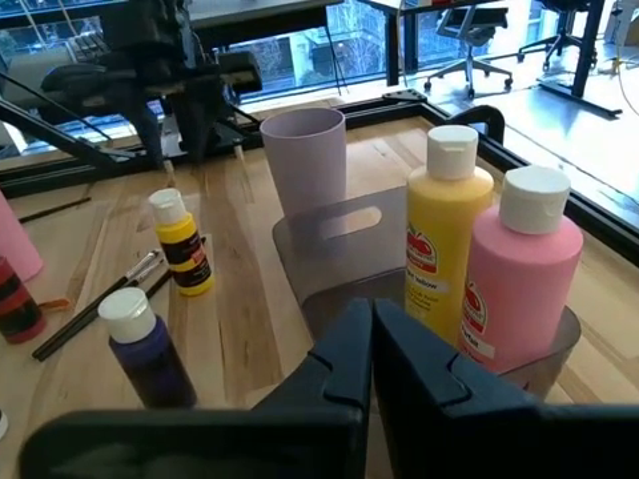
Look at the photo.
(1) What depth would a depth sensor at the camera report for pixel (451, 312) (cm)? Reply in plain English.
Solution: The depth is 27.4 cm.
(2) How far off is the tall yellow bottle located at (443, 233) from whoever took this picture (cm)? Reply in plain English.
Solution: I'd say 24.3 cm.
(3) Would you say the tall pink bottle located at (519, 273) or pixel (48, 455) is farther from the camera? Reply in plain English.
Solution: The tall pink bottle located at (519, 273) is the more distant one.
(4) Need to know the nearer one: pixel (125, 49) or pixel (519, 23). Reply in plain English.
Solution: It's pixel (125, 49).
